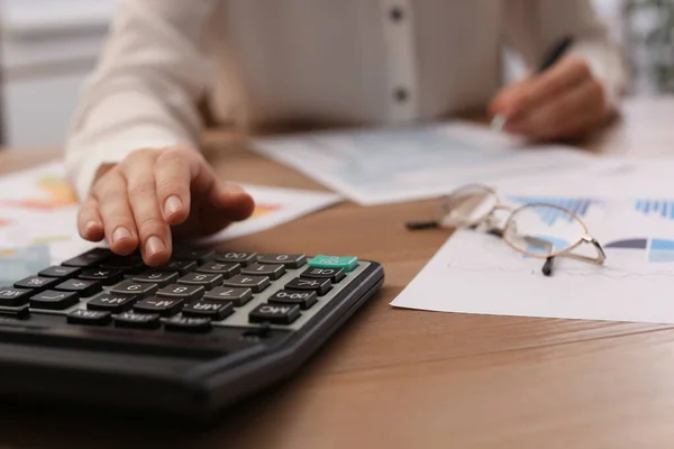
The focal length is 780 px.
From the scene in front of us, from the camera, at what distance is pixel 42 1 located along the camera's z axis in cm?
227

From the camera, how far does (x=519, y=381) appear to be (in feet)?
1.07

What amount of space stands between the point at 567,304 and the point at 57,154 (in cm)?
76

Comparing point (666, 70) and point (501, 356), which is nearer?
point (501, 356)

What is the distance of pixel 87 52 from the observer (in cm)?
233

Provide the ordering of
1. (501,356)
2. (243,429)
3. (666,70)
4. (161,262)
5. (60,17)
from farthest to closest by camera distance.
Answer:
(666,70)
(60,17)
(161,262)
(501,356)
(243,429)

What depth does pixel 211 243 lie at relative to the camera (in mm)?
564

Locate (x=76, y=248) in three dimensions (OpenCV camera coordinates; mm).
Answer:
(-184, 17, 554)

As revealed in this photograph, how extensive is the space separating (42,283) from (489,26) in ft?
3.32

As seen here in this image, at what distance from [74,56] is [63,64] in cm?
4

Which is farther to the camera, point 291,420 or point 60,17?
point 60,17

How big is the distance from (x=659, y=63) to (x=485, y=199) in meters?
2.38

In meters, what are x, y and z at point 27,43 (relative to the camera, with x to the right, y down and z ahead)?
(-0.89, -0.52, 2.24)

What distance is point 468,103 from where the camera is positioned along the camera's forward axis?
1.25 m

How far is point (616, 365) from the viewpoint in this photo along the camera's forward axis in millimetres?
339

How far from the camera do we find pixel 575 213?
23.1 inches

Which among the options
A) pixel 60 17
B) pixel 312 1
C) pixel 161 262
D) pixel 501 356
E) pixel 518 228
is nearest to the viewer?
pixel 501 356

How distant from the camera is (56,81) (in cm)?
229

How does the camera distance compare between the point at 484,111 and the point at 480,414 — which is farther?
the point at 484,111

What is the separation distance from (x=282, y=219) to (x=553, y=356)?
1.03ft

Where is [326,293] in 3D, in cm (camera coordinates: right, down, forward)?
(-1, 3, 38)

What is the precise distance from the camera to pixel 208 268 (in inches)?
16.6

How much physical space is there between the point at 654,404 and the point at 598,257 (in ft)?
0.60
